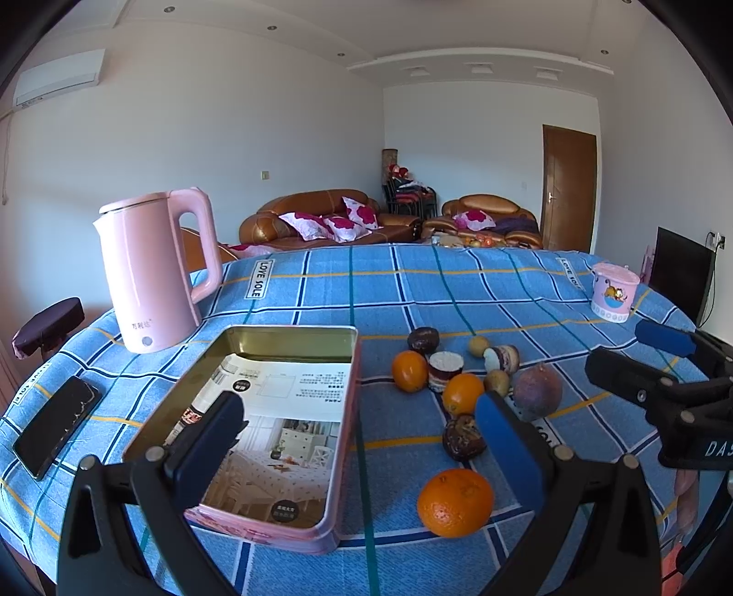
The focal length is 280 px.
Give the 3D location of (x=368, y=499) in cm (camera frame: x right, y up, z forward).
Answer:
(0.7, -12.5, 15.9)

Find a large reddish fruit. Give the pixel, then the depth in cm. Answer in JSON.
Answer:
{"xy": [537, 390], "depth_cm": 18.9}

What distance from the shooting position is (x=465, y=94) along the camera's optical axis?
310.9 centimetres

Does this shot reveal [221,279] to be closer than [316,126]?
Yes

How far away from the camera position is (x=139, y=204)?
0.254 m

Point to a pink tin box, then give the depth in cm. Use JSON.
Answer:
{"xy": [274, 412], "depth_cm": 23.2}

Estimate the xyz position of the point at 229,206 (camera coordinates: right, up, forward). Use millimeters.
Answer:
(-1195, 990, 2263)

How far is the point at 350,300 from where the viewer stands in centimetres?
42.0

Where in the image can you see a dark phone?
(57, 423)

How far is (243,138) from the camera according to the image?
215.0 cm

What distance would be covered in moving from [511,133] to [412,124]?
1603 mm

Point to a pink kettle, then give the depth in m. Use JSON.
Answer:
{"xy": [153, 271], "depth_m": 0.297}

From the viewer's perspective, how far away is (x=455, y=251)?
19.81 inches

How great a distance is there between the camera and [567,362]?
26.5 cm

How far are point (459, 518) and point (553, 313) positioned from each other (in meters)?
0.380

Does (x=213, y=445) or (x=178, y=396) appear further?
(x=178, y=396)

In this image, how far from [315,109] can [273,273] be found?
3.370 m

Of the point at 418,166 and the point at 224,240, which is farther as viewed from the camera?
the point at 418,166

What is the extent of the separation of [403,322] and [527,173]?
426.1 centimetres

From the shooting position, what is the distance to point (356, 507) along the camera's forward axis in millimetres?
153

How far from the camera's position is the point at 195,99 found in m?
1.584
